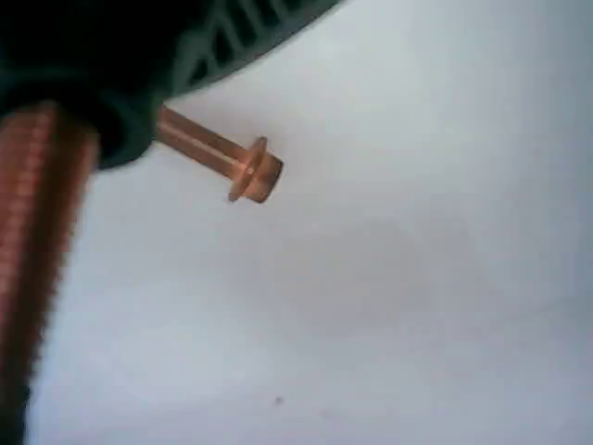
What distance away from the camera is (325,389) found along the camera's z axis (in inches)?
9.19

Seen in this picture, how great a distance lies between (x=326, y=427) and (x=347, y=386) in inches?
0.96

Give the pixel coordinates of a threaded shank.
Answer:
(37,260)

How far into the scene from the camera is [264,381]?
231mm

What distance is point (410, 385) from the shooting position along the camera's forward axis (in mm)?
238

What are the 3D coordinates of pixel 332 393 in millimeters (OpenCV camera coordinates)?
(23, 98, 233)

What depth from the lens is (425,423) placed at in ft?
0.750

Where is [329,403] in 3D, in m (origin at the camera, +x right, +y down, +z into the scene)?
(0.021, 0.102, 0.230)

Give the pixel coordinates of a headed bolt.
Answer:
[251,172]

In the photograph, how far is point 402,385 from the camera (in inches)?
9.34

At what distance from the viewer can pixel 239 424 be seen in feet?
0.718

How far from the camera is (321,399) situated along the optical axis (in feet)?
0.758

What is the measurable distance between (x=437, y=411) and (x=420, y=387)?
15mm

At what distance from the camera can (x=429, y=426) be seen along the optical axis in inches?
8.96
